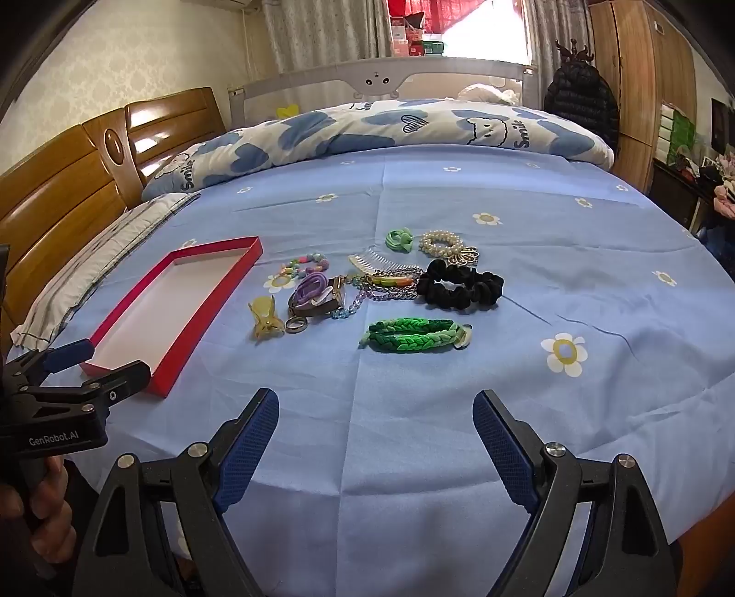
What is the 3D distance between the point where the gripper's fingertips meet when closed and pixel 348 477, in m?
0.070

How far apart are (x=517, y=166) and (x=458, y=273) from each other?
26.40 inches

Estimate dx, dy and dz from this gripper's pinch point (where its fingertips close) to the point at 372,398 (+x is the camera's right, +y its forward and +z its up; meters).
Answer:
(-0.002, 0.072, -0.024)

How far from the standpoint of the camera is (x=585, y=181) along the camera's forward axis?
600 mm

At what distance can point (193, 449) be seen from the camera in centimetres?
6.7

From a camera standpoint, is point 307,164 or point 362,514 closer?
point 362,514

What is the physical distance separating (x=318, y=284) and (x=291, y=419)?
14.2 centimetres

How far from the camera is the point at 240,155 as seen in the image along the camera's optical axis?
0.824 metres

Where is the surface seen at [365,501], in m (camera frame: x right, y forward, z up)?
(-0.005, 0.142, -0.110)

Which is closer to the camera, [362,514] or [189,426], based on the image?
[362,514]

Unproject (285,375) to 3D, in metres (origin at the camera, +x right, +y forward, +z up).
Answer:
(-0.074, 0.226, -0.050)

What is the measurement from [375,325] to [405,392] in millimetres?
67

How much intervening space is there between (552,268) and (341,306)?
26.7 centimetres

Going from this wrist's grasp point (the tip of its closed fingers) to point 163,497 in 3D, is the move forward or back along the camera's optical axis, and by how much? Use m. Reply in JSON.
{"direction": "back", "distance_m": 0.076}

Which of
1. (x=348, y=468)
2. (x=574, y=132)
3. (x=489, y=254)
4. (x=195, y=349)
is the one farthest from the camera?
(x=574, y=132)

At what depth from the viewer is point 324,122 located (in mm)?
840

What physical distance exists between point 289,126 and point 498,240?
0.884 m

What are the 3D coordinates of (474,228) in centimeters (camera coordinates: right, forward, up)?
(15.4, 40.2, 13.3)

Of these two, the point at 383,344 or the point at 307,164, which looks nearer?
the point at 383,344

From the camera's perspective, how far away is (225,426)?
8.2cm

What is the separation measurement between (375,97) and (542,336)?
165.4 cm

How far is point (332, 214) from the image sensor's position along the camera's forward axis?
0.488 m

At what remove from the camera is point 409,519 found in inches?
5.18

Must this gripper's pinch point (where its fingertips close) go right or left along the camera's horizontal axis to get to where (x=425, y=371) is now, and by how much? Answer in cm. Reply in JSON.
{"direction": "right", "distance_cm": 3.9}

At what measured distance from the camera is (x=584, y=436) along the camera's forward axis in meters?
0.146

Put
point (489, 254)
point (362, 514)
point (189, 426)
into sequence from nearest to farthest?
point (362, 514) → point (189, 426) → point (489, 254)

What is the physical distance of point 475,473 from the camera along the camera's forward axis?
0.147 m
